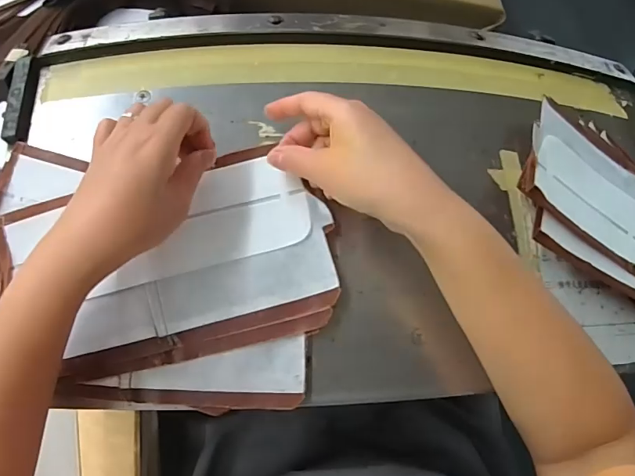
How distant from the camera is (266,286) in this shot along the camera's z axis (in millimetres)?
311

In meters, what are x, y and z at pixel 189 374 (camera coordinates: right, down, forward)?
(-0.082, 0.088, 0.295)

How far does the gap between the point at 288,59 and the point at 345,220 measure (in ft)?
0.464

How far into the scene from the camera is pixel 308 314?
30.9 cm

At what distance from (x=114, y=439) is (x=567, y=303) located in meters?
0.413

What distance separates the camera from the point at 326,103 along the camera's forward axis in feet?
0.957

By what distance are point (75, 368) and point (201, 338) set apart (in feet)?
0.300

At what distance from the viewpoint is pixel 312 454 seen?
18.06 inches

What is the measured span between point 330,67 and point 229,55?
0.081 m

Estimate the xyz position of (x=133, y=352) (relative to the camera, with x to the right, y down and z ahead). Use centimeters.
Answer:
(-12.0, 7.4, 29.4)

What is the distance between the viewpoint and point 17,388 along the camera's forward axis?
0.689 feet

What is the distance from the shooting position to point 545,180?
332 mm

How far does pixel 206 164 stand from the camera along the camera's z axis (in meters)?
0.302

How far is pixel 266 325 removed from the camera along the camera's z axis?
1.004 feet

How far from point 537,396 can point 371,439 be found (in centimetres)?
27.3

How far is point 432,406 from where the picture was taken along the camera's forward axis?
47.0 cm

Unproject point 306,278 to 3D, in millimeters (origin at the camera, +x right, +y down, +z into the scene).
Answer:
(-7, 26, 314)
